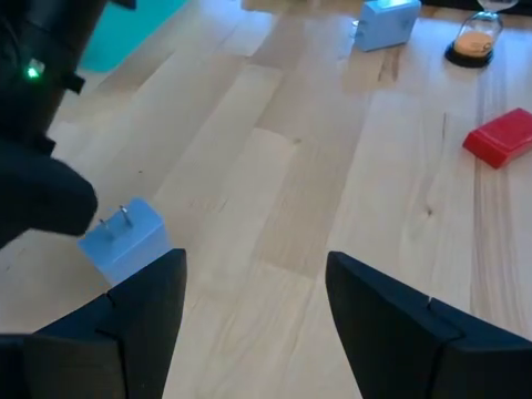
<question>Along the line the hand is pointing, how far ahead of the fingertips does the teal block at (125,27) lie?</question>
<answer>36.3 centimetres</answer>
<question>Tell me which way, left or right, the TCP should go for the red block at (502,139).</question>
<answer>Right</answer>
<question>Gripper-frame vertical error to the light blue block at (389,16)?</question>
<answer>Up: 11.4 centimetres</answer>
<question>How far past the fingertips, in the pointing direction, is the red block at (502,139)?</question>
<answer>19.5 centimetres</answer>
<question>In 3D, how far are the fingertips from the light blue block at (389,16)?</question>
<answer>38.8 centimetres</answer>
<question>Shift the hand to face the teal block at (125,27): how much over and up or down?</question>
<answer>Left: 12.3 centimetres / up: 10.6 centimetres</answer>
